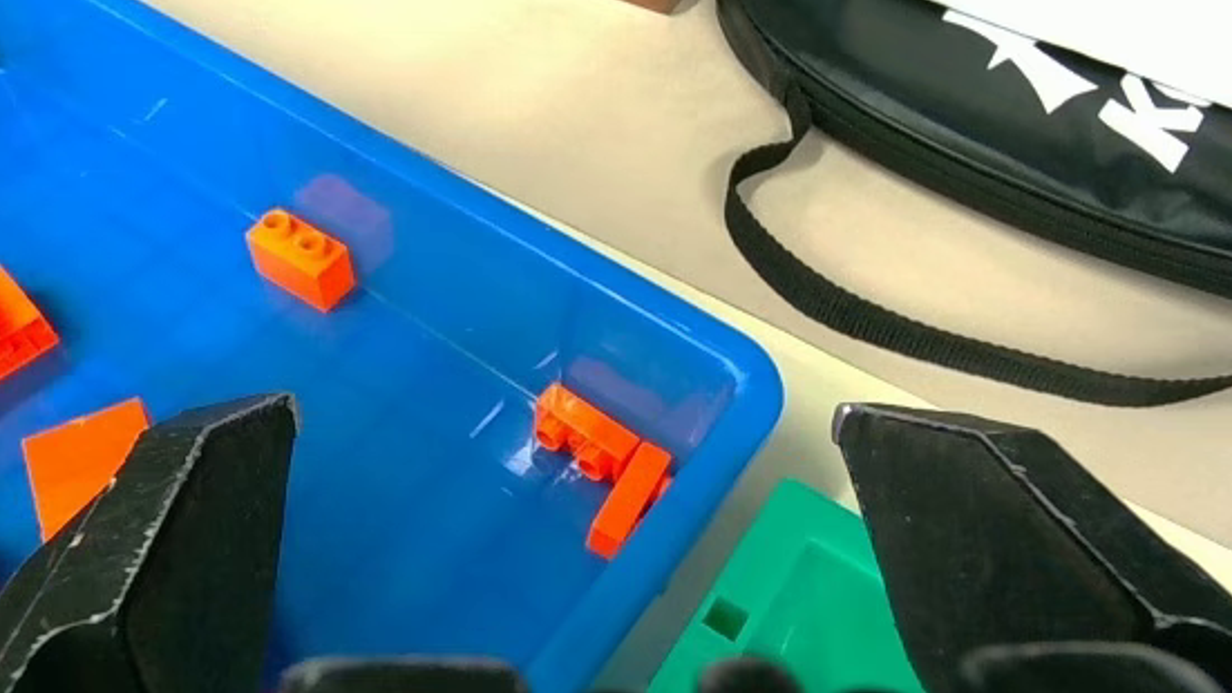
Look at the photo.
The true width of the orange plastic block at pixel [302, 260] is 2.0 centimetres.
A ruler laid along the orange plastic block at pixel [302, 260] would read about 3.3 centimetres.
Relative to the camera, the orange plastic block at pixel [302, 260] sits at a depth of 25.4 centimetres.
